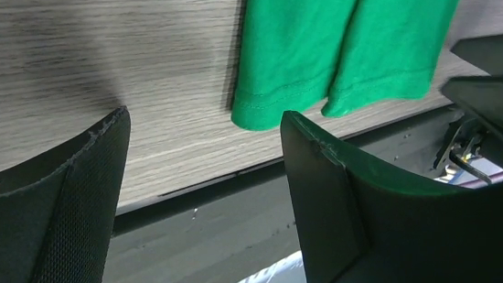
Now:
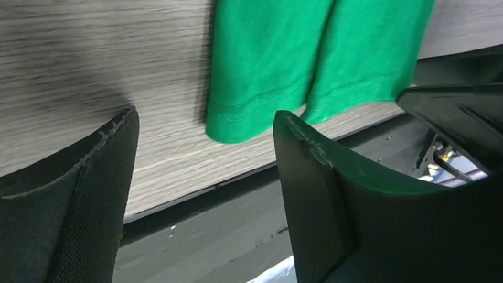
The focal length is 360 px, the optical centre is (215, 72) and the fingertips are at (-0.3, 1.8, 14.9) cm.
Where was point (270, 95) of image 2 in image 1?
[294, 86]
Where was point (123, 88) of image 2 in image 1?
[157, 73]
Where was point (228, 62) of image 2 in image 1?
[255, 53]
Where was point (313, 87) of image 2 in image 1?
[335, 80]
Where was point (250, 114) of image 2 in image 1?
[275, 104]
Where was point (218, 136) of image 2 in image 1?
[243, 124]
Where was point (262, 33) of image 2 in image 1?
[289, 26]
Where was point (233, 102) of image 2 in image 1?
[259, 91]
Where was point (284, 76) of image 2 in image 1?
[309, 68]
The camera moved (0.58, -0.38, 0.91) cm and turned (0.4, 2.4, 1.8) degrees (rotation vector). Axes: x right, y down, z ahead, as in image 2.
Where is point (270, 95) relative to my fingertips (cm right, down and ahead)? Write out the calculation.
Same point in image 1: (294, 86)
Lens distortion: small
Corrected for the turn = (294, 86) rotated by (-0.4, -2.4, -1.8) degrees = (279, 86)
Shift in x = 279 - 270 = 9 px, too small to triangulate
Depth ~ 18.2 cm
Right of the camera = (x - centre x) * depth / focal length = (270 - 215) * 18.2 / 360 = 2.8 cm
Down from the camera = (y - centre y) * depth / focal length = (95 - 72) * 18.2 / 360 = 1.2 cm
From the fingertips = (right, down, depth) - fingertips = (2.8, 1.2, 18.2) - (-0.3, 1.8, 14.9) = (3.1, -0.6, 3.3) cm
Would the fingertips close on that exact spot? no
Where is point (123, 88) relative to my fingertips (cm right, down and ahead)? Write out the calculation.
Same point in image 1: (157, 73)
Lens distortion: small
Corrected for the turn = (157, 73) rotated by (-0.4, -2.4, -1.8) degrees = (142, 78)
Shift in x = 142 - 123 = 19 px
Pixels from centre = 142 - 215 = -73 px
Depth = (focal length * move right - pixels from centre * move ahead) / shift = (360 * 0.58 - (-73) * 0.91) / 19 = (208.8 - (-66.43)) / 19 = 275.23 / 19 = 14.5 cm
Right of the camera = (x - centre x) * depth / focal length = (123 - 215) * 14.5 / 360 = -3.7 cm
Down from the camera = (y - centre y) * depth / focal length = (88 - 72) * 14.5 / 360 = 0.6 cm
From the fingertips = (right, down, depth) - fingertips = (-3.7, 0.6, 14.5) - (-0.3, 1.8, 14.9) = (-3.4, -1.2, -0.4) cm
Would the fingertips close on that exact spot? maybe
